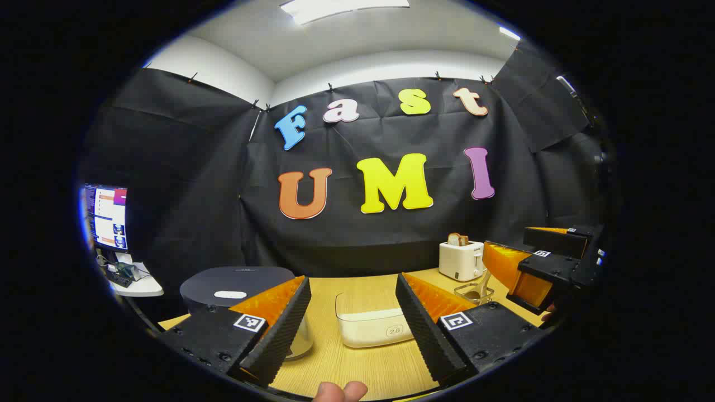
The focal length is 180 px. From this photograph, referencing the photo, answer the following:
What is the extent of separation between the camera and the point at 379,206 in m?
0.774

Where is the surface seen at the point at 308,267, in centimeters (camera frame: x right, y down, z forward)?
(-23.2, 35.8, 79.5)

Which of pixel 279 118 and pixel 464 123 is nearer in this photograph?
pixel 464 123

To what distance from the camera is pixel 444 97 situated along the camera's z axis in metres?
0.737

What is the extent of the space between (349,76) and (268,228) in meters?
1.579

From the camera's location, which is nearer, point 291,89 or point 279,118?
point 279,118

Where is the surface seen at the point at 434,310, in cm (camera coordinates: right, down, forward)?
(4.9, 7.7, 8.4)

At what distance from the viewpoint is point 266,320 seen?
0.226 feet

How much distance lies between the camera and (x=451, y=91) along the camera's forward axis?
0.725 meters

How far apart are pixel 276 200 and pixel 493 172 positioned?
1.111 m

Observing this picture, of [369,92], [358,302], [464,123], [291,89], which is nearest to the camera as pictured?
[358,302]

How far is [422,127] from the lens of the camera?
0.760 m

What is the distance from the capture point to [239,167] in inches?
35.88

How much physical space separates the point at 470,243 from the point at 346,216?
1.772 feet

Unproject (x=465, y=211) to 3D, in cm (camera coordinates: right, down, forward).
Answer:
(48.3, 4.6, 68.2)

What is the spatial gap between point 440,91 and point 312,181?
940 millimetres

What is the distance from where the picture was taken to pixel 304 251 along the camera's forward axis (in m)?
0.802

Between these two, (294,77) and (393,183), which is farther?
(294,77)

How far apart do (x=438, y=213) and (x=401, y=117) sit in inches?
22.52

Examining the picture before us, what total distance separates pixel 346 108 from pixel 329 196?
1.952 ft

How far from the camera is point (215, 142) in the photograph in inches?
29.50

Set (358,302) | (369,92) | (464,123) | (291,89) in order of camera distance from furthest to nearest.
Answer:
(291,89) → (369,92) → (464,123) → (358,302)

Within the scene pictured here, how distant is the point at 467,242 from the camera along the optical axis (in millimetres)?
539
